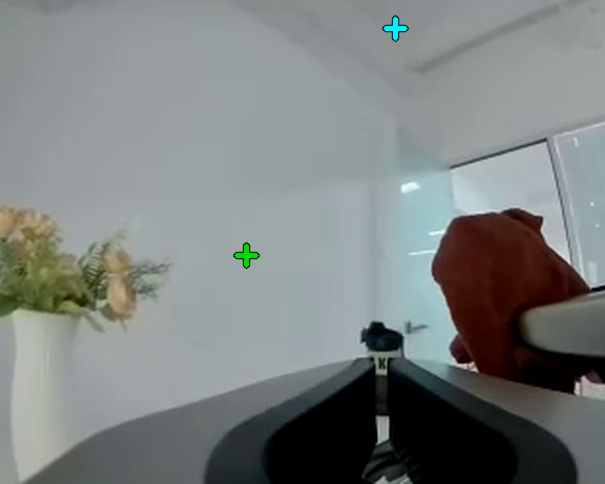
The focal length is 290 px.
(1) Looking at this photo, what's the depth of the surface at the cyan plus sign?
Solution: 2.00 meters.
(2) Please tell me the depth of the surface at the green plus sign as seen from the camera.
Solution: 1.15 meters.
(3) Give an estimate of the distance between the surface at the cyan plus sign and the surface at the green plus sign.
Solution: 2.23 meters.
